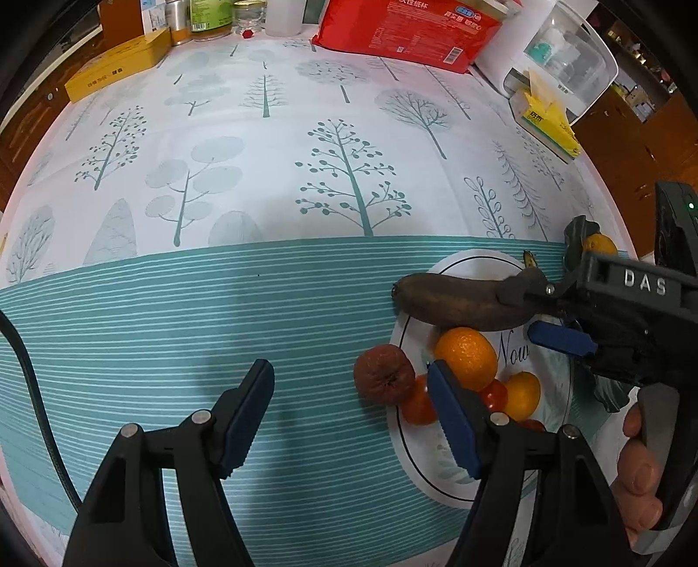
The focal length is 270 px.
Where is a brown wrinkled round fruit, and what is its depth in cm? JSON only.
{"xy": [384, 374], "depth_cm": 12.4}
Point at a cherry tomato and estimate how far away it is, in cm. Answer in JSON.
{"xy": [495, 394], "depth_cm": 13.8}
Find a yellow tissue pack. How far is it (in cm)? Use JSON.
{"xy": [541, 115], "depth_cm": 27.1}
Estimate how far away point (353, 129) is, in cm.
20.7
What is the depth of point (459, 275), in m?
0.182
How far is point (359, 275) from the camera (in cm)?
16.5
